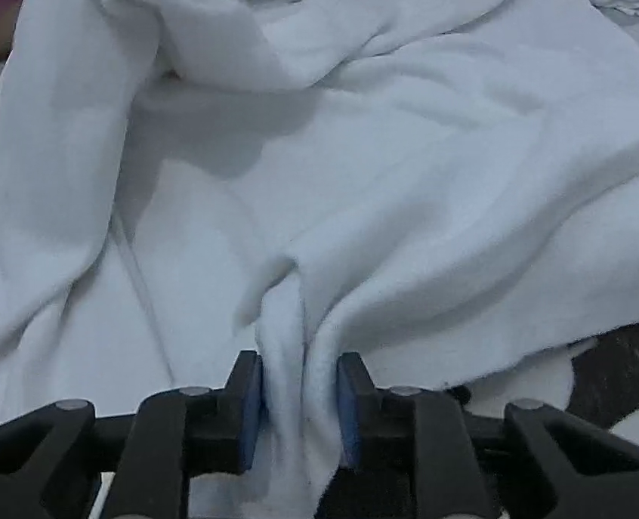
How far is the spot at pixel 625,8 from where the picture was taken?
440 mm

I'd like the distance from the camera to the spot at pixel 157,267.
243 mm

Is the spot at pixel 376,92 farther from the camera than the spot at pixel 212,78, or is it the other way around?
The spot at pixel 376,92

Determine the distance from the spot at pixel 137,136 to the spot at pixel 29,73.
79 mm

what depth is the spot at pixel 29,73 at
206 mm

